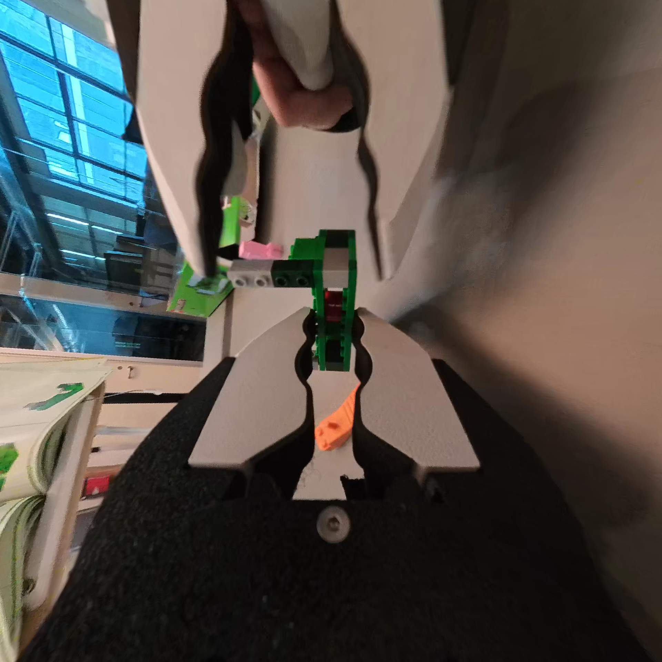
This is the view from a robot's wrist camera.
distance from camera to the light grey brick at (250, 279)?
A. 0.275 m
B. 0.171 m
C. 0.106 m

C

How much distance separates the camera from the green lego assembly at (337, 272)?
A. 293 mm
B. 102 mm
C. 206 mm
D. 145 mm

B

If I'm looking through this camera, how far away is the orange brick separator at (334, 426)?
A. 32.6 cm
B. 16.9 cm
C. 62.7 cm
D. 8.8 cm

B

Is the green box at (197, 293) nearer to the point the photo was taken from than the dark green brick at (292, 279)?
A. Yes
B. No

B

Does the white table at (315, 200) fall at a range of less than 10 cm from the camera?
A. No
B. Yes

A

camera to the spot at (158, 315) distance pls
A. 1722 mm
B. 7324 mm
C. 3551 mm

C

